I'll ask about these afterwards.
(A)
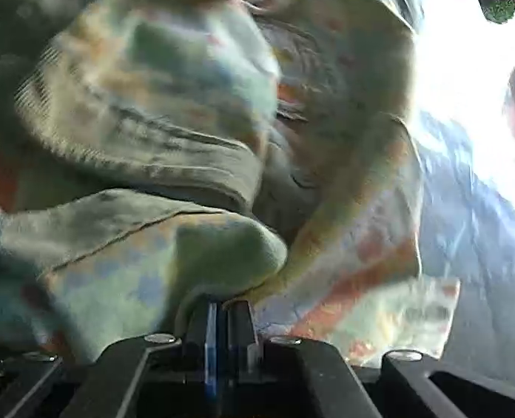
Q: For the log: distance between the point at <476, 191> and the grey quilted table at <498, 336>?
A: 10 cm
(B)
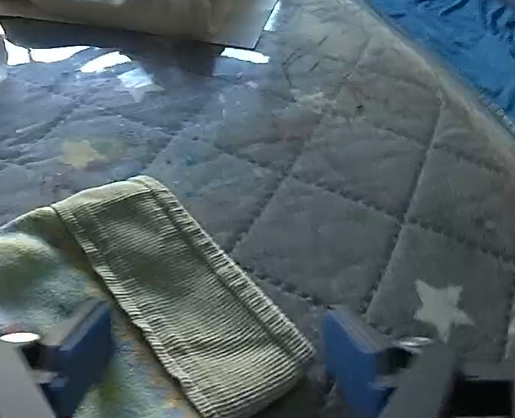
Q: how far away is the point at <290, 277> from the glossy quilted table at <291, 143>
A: 8 cm
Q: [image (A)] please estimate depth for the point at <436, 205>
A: 30 cm
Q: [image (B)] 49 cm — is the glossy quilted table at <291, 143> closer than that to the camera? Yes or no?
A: yes
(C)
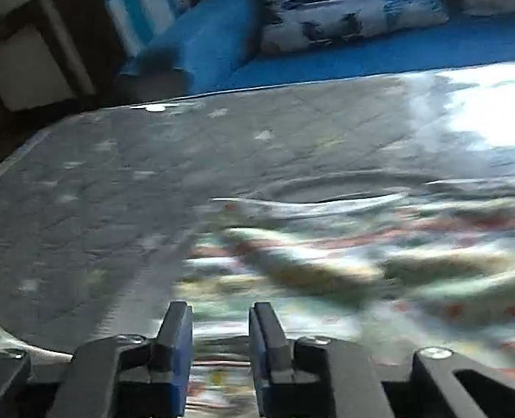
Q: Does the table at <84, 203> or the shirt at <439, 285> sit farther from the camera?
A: the table
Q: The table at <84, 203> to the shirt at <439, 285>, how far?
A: 41 cm
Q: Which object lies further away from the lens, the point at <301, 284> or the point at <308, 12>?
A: the point at <308, 12>
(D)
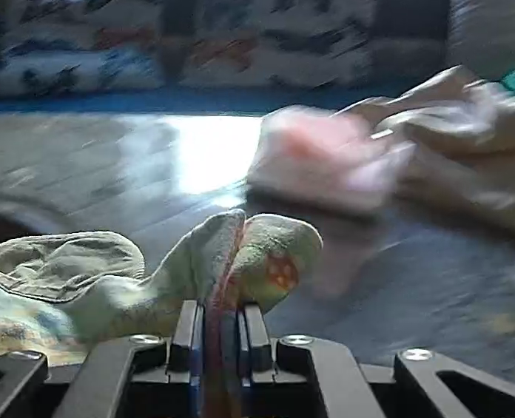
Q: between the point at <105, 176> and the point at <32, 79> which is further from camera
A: the point at <32, 79>
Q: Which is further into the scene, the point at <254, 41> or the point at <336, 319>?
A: the point at <254, 41>
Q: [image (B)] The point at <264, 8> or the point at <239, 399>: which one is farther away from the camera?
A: the point at <264, 8>
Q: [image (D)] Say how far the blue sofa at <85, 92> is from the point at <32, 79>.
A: 19 cm
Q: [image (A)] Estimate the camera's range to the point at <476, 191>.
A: 32 cm
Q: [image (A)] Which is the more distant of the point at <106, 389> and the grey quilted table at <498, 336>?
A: the grey quilted table at <498, 336>
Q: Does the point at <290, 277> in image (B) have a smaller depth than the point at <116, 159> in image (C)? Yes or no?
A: yes
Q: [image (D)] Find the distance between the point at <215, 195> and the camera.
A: 47 cm
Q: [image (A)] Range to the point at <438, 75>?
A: 40 cm
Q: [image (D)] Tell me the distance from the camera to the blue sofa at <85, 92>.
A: 169 cm
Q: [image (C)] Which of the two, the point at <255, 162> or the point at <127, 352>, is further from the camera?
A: the point at <255, 162>
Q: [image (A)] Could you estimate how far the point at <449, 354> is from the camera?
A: 24 cm
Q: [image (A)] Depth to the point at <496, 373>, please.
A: 24 cm
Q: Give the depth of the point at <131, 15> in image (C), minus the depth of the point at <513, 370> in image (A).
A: 319 cm
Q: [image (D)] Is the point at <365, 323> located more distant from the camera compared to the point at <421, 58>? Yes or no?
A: no
